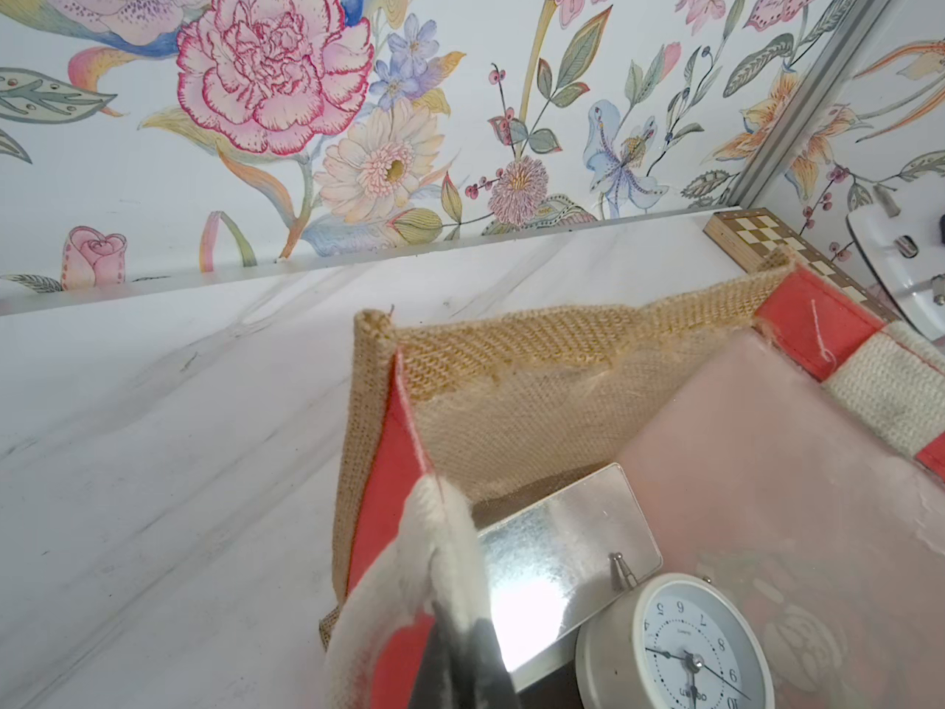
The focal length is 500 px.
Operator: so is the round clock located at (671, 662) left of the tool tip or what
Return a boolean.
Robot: false
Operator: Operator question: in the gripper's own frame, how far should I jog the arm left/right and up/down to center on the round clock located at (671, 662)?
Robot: right by 88 mm; down by 113 mm
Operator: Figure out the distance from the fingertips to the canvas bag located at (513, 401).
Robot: 98 mm
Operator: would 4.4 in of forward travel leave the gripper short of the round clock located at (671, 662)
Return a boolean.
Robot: false
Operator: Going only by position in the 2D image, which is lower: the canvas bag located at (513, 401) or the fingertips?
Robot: the fingertips
